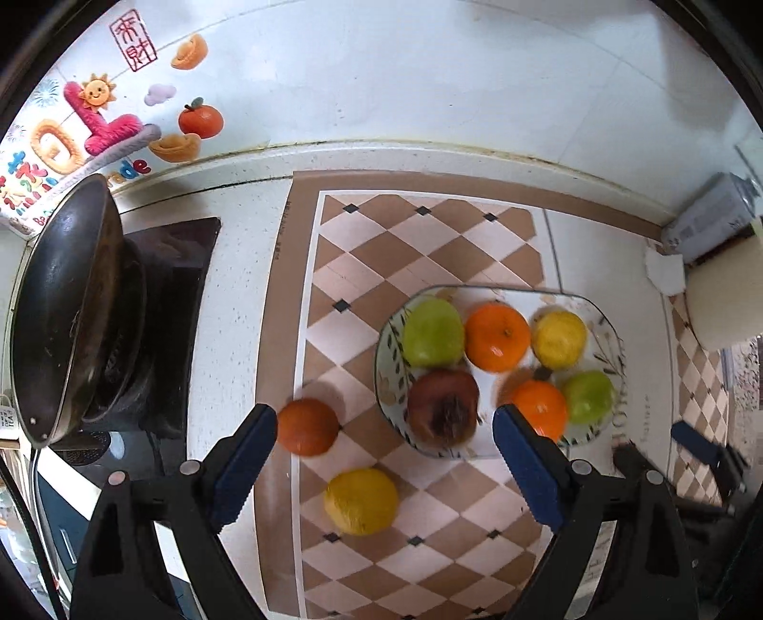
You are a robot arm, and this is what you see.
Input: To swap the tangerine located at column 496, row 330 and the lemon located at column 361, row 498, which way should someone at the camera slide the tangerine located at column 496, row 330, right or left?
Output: left
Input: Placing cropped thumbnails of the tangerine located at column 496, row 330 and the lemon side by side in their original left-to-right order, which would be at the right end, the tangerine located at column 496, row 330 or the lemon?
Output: the tangerine
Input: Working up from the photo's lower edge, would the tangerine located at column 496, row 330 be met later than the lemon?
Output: yes
